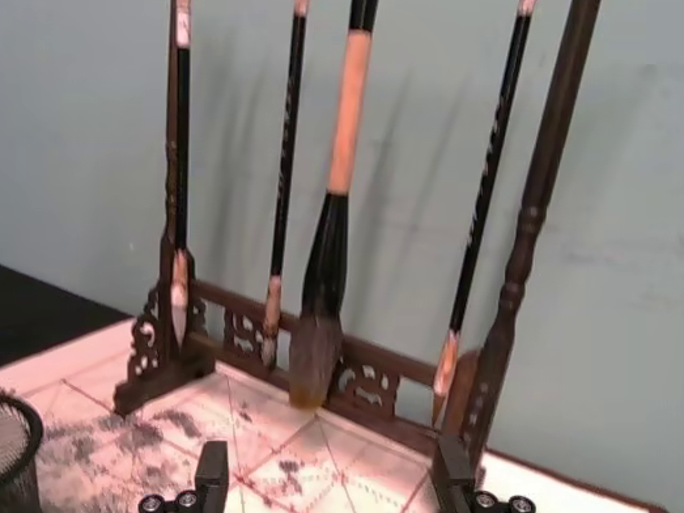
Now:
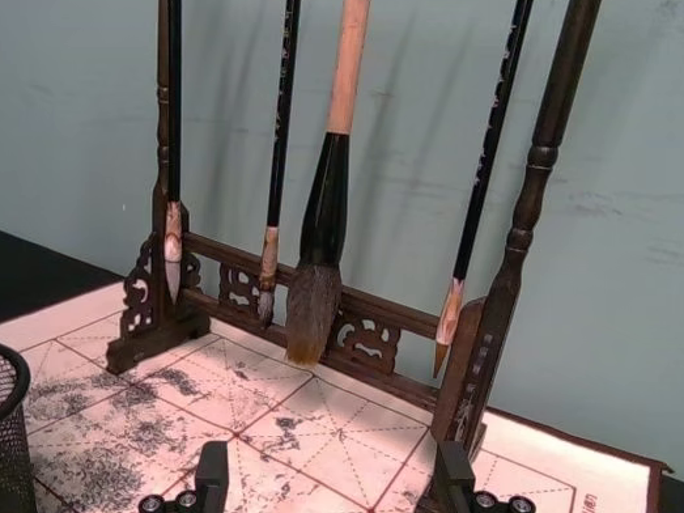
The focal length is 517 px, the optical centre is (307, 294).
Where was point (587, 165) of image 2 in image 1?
[578, 216]
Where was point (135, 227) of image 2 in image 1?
[141, 264]
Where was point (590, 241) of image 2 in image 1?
[583, 288]
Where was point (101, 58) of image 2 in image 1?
[112, 107]
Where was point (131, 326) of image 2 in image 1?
[138, 369]
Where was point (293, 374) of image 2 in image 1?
[296, 416]
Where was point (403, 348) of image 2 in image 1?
[402, 395]
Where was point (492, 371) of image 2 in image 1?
[488, 420]
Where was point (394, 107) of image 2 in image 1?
[392, 159]
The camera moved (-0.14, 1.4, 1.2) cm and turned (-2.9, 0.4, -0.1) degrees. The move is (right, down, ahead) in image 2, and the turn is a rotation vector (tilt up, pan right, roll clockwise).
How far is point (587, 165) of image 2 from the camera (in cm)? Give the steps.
Match in image 1: (578, 216)
Lens distortion: small
Corrected for the turn = (578, 216) rotated by (2.9, -0.4, 0.1) degrees = (576, 190)
Disparity in y = 190 - 165 = 25 px
Pixels from centre = 190 - 294 = -104 px
Depth = (focal length * move down - pixels from centre * move ahead) / disparity = (517 * 1.4 - (-104) * 1.2) / 25 = (723.8 - (-124.8)) / 25 = 848.6 / 25 = 33.9 cm
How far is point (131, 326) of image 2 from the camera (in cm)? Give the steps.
Match in image 1: (138, 369)
Lens distortion: small
Corrected for the turn = (138, 369) rotated by (2.9, -0.4, 0.1) degrees = (135, 342)
Disparity in y = 342 - 326 = 16 px
Pixels from centre = 342 - 294 = 48 px
Depth = (focal length * move down - pixels from centre * move ahead) / disparity = (517 * 1.4 - 48 * 1.2) / 16 = (723.8 - 57.6) / 16 = 666.2 / 16 = 41.6 cm
